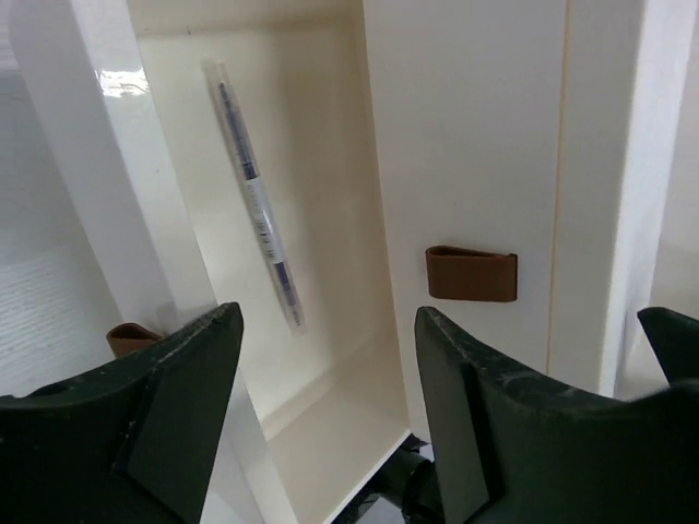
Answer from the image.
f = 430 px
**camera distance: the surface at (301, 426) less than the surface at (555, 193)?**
No.

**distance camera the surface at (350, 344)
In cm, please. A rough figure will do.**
33 centimeters.

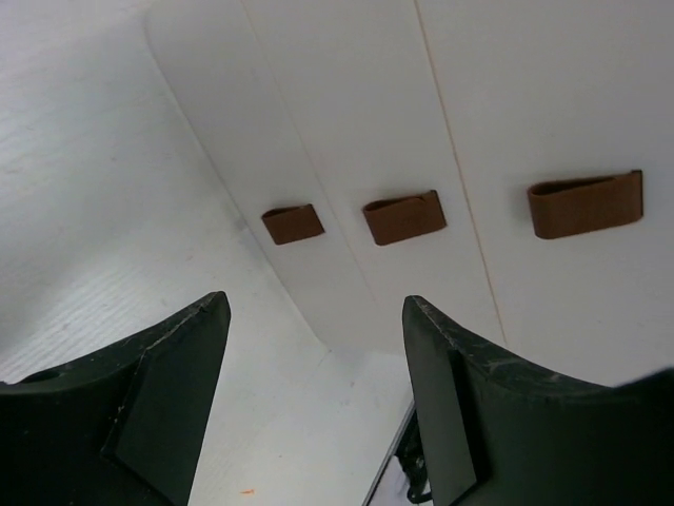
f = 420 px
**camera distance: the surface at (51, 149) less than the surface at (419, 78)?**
No.

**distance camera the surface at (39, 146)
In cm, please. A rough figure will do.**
18 centimeters.

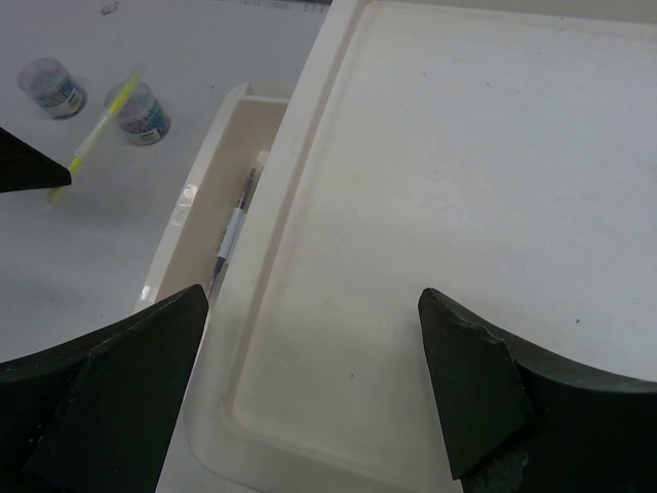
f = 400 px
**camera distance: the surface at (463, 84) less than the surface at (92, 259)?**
Yes.

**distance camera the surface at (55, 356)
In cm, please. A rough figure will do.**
8 centimeters.

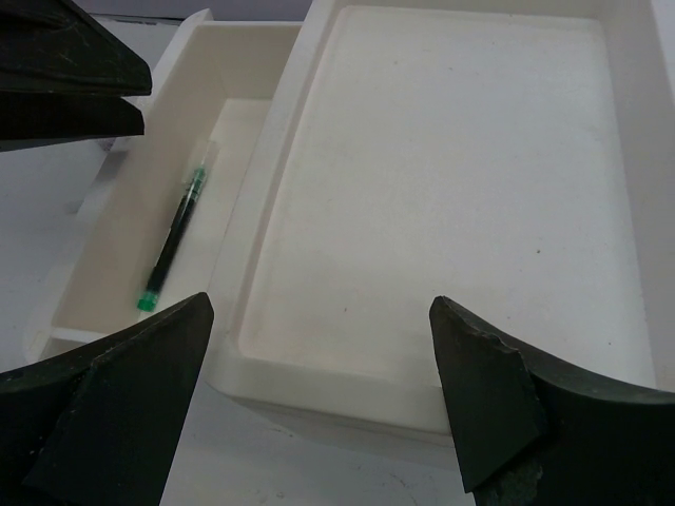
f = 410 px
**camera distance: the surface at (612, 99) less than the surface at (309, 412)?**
No.

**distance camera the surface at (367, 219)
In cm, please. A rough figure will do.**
19 centimeters.

